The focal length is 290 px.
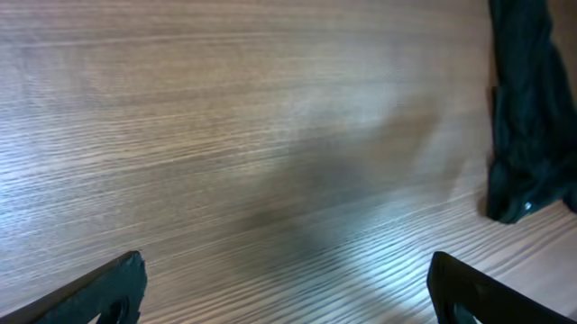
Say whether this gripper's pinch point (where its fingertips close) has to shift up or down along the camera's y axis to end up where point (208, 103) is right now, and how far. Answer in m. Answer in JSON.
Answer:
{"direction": "up", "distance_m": 0.088}

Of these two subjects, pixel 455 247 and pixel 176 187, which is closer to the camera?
pixel 176 187

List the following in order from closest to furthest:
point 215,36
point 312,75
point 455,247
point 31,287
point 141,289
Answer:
1. point 141,289
2. point 31,287
3. point 215,36
4. point 312,75
5. point 455,247

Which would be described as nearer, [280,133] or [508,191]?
[280,133]

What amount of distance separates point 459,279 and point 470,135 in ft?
1.39

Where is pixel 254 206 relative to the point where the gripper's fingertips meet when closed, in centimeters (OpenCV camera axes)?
(-3.2, 0.9, 19.0)

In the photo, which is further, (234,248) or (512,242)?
(512,242)

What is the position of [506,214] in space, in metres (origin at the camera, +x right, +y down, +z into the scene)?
(0.310, 0.074, 0.413)

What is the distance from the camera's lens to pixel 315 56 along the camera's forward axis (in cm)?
32.2

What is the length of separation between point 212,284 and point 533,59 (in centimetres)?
59.2

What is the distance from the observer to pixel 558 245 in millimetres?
531

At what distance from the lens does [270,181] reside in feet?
0.96

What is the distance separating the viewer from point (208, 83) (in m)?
0.27

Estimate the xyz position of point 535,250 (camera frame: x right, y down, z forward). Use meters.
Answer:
(0.425, 0.152, 0.499)

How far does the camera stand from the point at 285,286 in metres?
0.29

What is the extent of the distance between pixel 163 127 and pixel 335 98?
0.18 m

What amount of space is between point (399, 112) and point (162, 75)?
0.28m

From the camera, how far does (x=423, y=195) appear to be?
15.12 inches

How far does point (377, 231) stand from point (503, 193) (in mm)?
234

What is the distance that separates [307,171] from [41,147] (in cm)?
22.7

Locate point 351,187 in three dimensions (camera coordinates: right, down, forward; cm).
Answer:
(7.1, 2.9, 33.5)

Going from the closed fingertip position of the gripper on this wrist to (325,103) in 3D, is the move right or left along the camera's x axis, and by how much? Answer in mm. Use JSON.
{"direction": "right", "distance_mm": 41}

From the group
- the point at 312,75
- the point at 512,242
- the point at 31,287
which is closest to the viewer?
the point at 31,287

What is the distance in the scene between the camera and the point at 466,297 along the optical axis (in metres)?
0.08

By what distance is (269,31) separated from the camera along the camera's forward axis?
299 mm

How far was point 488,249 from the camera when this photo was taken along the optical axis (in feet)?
1.45

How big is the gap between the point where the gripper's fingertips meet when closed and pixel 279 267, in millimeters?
211
